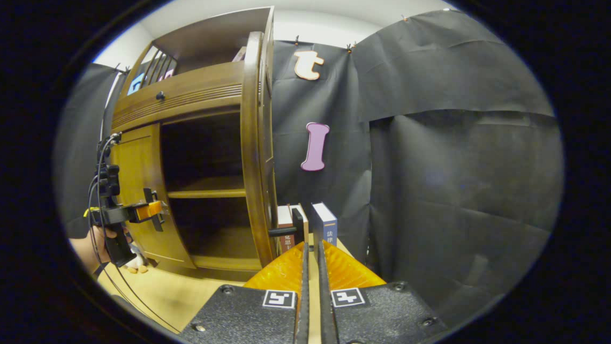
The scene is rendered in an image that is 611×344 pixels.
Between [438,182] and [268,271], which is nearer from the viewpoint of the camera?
[268,271]

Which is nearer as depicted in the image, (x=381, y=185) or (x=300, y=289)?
(x=300, y=289)

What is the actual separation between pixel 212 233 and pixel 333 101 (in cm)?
111.9

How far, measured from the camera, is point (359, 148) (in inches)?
44.26

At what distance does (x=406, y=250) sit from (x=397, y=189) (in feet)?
1.276

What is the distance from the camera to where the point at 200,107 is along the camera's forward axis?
0.336 meters

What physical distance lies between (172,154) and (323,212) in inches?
29.66

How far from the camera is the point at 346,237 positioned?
1.205m

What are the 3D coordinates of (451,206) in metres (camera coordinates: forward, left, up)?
(0.471, -0.566, -0.145)

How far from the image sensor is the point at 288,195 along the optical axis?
43.04 inches

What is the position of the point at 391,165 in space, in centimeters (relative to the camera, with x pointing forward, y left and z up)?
(88.1, -48.2, 4.2)

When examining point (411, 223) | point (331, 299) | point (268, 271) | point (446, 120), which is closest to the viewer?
point (331, 299)

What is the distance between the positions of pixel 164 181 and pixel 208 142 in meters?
0.391

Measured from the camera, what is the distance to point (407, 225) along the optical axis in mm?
725

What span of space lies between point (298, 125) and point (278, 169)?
0.332m

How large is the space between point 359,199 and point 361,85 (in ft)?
2.981

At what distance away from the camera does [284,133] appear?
1015 mm

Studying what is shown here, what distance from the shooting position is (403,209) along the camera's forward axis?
762 mm

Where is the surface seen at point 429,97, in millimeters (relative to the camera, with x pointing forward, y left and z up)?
(498, -503, 351)

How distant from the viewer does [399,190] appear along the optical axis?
798 millimetres

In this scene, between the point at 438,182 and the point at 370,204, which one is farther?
the point at 370,204

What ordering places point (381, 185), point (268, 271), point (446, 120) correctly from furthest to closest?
point (381, 185) → point (446, 120) → point (268, 271)

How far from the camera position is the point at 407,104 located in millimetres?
638
